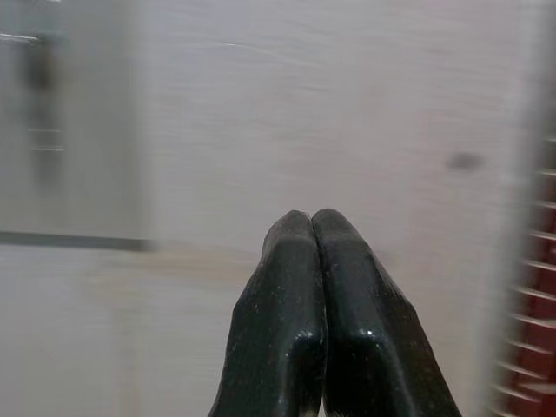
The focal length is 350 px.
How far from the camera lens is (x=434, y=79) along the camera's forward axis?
218 mm

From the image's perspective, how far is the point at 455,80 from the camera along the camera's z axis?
217mm

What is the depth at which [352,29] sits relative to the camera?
214 millimetres

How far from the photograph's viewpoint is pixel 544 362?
240 mm

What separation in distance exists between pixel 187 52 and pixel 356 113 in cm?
11.5

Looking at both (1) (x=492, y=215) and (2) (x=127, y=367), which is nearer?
(1) (x=492, y=215)

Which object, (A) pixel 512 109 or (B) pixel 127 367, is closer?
(A) pixel 512 109

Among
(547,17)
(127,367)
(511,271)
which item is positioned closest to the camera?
(547,17)

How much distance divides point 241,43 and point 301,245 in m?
0.186

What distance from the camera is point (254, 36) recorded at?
0.714ft

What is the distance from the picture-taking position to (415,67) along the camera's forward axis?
21.7 centimetres

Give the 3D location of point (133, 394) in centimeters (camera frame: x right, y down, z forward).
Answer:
(-12.4, 16.4, 30.0)

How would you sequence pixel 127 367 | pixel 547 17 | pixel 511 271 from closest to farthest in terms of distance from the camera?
1. pixel 547 17
2. pixel 511 271
3. pixel 127 367

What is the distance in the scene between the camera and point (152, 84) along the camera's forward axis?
228 millimetres

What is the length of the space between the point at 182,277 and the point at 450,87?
0.744 ft

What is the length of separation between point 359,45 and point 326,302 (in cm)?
19.6

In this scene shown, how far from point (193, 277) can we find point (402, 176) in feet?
0.551

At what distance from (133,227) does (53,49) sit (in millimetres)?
125

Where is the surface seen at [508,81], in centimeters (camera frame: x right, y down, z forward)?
(14.3, -7.6, 21.5)

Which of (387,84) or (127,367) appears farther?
(127,367)

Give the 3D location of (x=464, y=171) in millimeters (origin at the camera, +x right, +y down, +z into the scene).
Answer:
(124, -21, 231)

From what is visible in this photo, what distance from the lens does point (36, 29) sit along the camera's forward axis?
217 millimetres

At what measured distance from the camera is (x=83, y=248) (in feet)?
0.858
